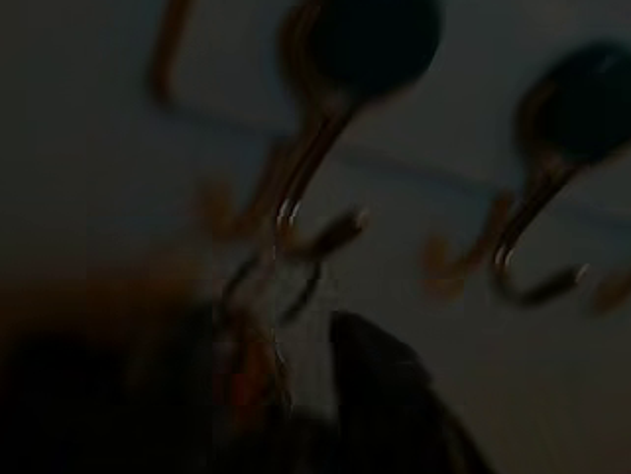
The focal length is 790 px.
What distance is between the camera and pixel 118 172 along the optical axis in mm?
127

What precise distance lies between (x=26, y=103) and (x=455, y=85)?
0.071 metres

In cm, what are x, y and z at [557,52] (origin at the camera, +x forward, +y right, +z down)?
(14.1, 4.1, -3.2)

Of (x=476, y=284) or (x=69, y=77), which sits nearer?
(x=69, y=77)

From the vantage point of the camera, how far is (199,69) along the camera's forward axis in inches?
4.80

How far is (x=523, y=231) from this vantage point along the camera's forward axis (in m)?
0.159

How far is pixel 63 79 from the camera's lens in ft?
0.384

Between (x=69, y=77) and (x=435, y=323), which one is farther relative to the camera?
(x=435, y=323)

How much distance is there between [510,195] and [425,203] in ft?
0.058

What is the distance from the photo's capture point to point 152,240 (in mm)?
134

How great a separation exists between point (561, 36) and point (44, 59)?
0.086 metres

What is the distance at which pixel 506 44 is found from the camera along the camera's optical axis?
0.451ft

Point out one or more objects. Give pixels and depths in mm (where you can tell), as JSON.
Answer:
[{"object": "hook", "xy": [315, 140], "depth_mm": 133}, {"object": "key ring", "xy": [270, 286]}]

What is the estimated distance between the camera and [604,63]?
0.474ft

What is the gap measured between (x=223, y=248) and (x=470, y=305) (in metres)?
0.056

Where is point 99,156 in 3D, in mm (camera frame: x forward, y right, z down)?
(125, -35, -13)

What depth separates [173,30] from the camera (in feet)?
0.387
